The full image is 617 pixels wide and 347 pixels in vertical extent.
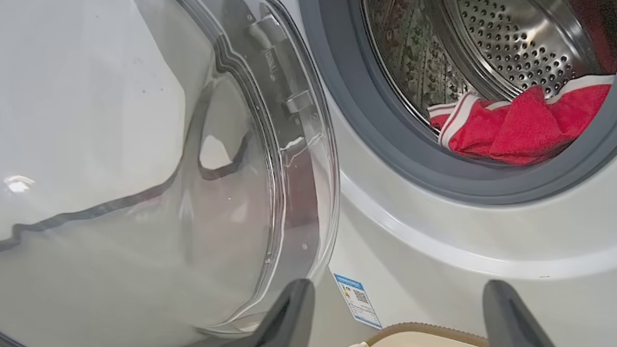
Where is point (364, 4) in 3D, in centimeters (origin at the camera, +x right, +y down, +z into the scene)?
(6.0, -17.6, 46.5)

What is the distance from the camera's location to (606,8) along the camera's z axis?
0.510 meters

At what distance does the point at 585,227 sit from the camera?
323 millimetres

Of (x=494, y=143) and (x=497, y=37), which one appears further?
(x=497, y=37)

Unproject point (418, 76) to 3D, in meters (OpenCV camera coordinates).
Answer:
(0.159, -0.137, 0.609)

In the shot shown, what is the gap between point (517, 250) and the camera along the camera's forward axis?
38.7 cm

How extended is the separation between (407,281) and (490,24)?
0.398 meters

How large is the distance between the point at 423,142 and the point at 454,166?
5.1 centimetres

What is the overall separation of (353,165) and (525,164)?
0.197 m

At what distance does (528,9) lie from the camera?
58.1 centimetres

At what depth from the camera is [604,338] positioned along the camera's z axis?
1.108ft

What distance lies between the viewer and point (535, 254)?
1.220 feet

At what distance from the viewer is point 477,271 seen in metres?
0.419

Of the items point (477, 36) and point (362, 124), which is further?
point (477, 36)

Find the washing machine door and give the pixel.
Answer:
(91, 146)

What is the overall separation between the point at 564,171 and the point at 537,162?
5.5 centimetres

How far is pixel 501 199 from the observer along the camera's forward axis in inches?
14.79

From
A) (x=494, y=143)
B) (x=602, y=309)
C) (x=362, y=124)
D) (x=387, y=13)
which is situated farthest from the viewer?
(x=387, y=13)
